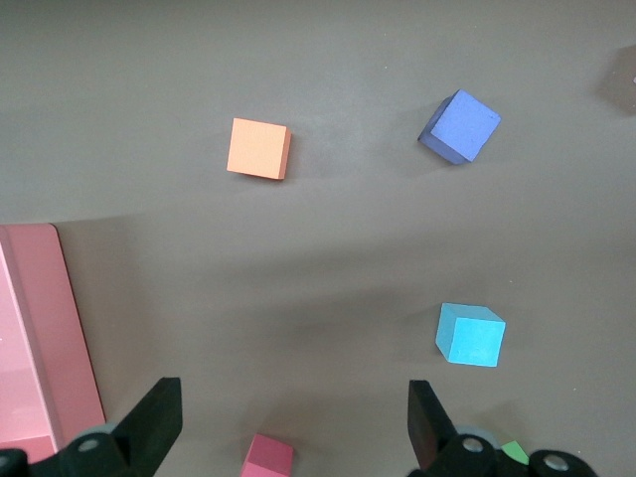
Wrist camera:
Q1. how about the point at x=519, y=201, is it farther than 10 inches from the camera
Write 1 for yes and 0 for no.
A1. 1

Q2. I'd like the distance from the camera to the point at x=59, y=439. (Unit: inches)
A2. about 17.7 inches

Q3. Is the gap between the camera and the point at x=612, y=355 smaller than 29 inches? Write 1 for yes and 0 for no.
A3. 1

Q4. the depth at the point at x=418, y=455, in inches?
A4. about 5.1 inches

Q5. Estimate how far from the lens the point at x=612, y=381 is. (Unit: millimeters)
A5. about 534 millimeters

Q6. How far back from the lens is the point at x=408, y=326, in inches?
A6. about 20.7 inches

